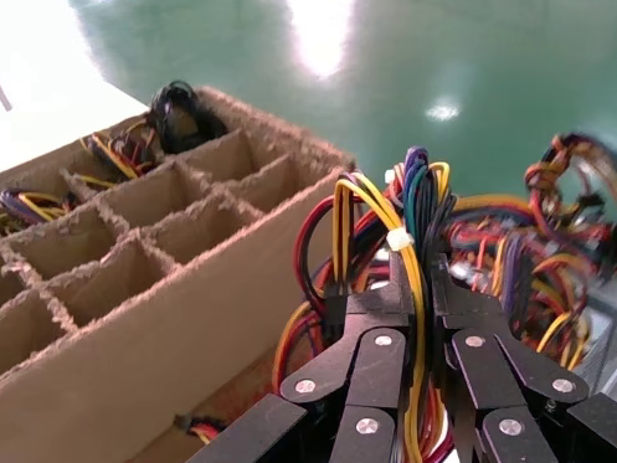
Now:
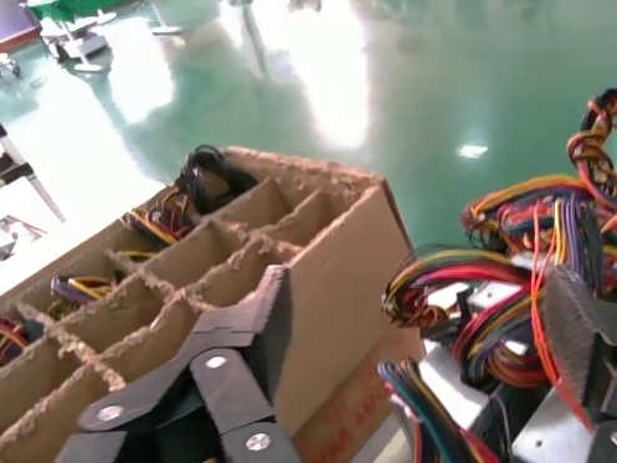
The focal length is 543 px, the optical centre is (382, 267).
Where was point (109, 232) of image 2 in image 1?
[67, 151]
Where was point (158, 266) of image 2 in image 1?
[115, 199]
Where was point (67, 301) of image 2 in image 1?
[15, 216]
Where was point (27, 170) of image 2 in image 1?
out of view
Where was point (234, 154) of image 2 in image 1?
[207, 95]
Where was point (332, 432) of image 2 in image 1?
[259, 387]
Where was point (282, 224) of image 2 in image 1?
[246, 182]
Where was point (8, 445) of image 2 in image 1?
out of view
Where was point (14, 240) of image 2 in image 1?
out of view
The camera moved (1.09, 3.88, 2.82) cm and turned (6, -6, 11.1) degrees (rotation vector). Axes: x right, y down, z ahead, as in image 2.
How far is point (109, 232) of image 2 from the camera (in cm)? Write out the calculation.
Same point in image 1: (67, 151)
Lens distortion: small
With the camera's turn undone = (67, 151) rotated by (-6, 6, -11.1) degrees = (132, 267)
Disparity in y = 267 - 232 = 35 px
Pixels from centre = 267 - 267 = 0 px
Depth = (focal length · move down - pixels from centre · move ahead) / disparity = (543 · 3.88 - 0 · 2.82) / 35 = (2106.84 - 0) / 35 = 2106.84 / 35 = 60.2 cm
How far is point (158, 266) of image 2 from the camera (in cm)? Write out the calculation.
Same point in image 1: (115, 199)
Lens distortion: small
With the camera's turn undone = (115, 199) rotated by (-6, 6, -11.1) degrees = (180, 302)
Disparity in y = 302 - 266 = 36 px
Pixels from centre = 302 - 267 = 35 px
Depth = (focal length · move down - pixels from centre · move ahead) / disparity = (543 · 3.88 - 35 · 2.82) / 36 = (2106.84 - 98.7) / 36 = 2008.14 / 36 = 55.8 cm
